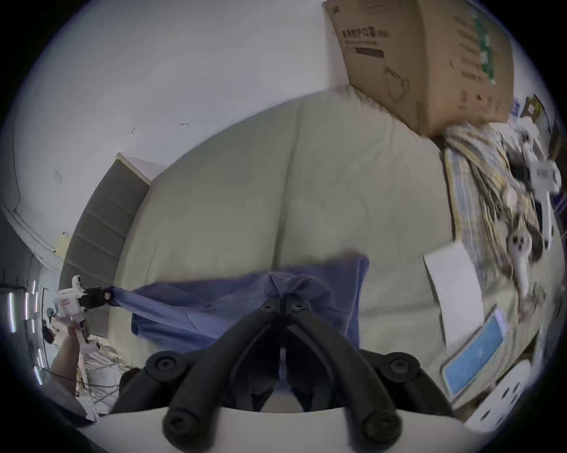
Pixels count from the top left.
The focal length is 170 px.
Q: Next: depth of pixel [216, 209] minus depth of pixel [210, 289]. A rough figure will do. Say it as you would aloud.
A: thirteen centimetres
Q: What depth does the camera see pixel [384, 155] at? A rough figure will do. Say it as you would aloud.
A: thirty-two centimetres
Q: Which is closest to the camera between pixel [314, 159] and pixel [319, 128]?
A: pixel [314, 159]
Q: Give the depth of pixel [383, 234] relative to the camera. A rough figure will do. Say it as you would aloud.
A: twenty-four centimetres
